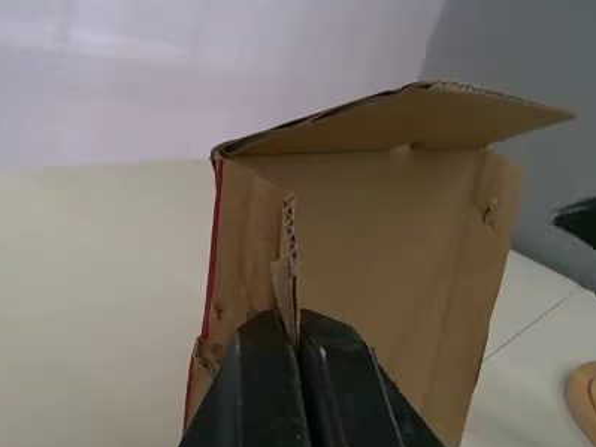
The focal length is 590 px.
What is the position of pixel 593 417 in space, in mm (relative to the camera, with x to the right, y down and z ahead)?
(212, 140, 431)

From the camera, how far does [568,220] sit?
0.278 m

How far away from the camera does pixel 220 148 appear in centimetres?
10.5

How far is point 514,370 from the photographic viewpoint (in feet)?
1.568

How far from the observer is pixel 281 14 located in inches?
31.98

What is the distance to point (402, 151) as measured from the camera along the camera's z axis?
7.04 inches

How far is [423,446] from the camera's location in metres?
0.064

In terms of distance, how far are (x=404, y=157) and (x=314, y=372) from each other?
119 mm

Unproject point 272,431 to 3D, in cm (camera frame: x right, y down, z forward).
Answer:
(-0.3, 2.2, 6.2)

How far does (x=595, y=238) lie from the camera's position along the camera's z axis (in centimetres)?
27.4

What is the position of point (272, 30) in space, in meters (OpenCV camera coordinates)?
(-0.035, -0.257, 0.811)

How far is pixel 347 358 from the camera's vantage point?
0.244ft

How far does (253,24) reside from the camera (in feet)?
2.615
